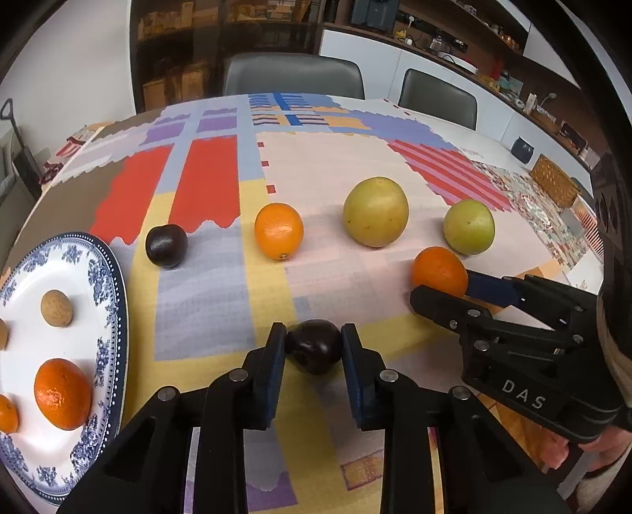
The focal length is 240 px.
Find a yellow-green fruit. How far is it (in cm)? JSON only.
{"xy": [375, 212], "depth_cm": 15.0}
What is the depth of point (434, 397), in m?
0.07
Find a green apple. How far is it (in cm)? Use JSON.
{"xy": [469, 226], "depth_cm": 16.4}
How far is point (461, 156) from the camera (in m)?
0.37
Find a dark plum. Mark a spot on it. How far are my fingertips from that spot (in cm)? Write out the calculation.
Where the fingertips would meet: pixel (312, 332), depth ≈ 13.1 cm
Dark plum: pixel (314, 346), depth ≈ 10.7 cm
Ahead = object depth - fingertip depth = 10.7 - 13.1 = -2.4 cm
Right of the fingertips ≈ 0.1 cm
Down from the fingertips ≈ 0.1 cm
Total distance = √(ahead² + right² + down²) = √((-2.4)² + 0.1² + 0.1²) = 2.4 cm
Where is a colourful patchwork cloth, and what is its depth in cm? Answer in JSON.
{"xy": [221, 285], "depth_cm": 14.3}
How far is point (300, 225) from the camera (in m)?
0.15
